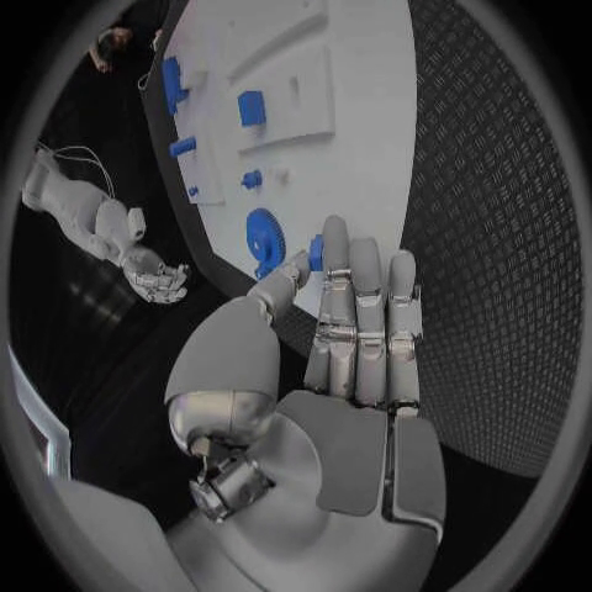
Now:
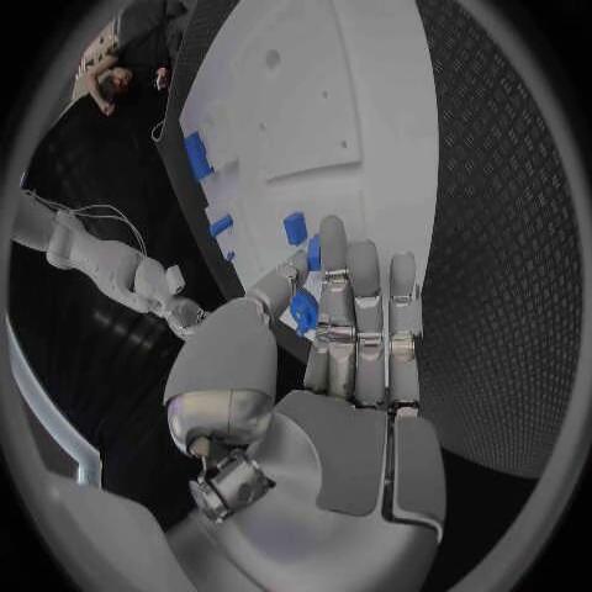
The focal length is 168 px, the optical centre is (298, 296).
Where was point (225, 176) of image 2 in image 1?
[194, 97]
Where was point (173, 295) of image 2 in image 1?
[133, 241]
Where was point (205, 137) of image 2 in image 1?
[181, 58]
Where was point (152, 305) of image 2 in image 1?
[111, 252]
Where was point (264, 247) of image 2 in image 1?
[225, 168]
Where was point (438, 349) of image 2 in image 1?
[437, 275]
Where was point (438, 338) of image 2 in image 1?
[437, 255]
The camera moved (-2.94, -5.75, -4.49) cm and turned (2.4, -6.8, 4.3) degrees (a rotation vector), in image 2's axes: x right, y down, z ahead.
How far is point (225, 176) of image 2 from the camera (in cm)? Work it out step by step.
Match in image 1: (194, 97)
Lens distortion: too large to triangulate
Depth: about 21.1 cm
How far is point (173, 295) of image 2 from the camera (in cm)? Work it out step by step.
Match in image 1: (133, 241)
Lens distortion: too large to triangulate
Depth: about 34.0 cm
